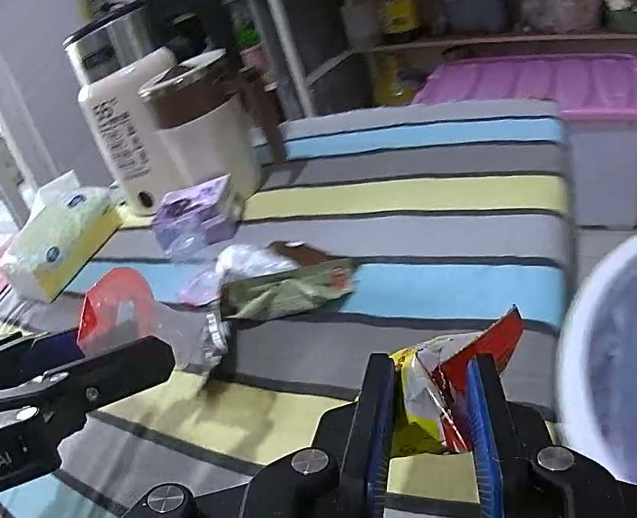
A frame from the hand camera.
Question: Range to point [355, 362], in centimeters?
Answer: Estimated at 25.2 centimeters.

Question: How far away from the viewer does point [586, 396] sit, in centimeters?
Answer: The camera is 17.7 centimeters from point [586, 396].

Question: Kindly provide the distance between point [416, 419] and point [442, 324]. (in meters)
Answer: About 0.138 meters apart.

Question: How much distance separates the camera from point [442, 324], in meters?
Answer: About 0.251 meters from the camera.

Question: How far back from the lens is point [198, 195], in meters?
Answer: Looks like 0.412 meters.

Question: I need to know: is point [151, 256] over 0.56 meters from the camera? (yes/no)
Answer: no

